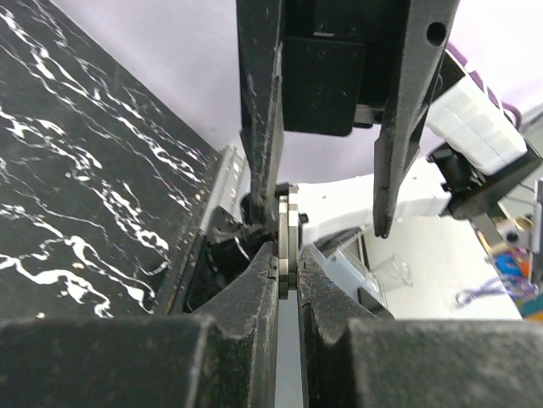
Of the surface at (186, 120) and the surface at (314, 54), the shallower in depth is the surface at (314, 54).
Seen from the camera, the surface at (418, 199) lies at a depth of 44.3 centimeters.
From the viewpoint of this photo, the surface at (500, 20) is 58.6 centimeters away.
Between the surface at (118, 143) and the surface at (401, 352), the object deeper in the scene is the surface at (118, 143).
The depth of the surface at (177, 214) is 51.4 centimeters.
Between the surface at (500, 20) and the surface at (177, 214), the distance is 60.6 centimeters.
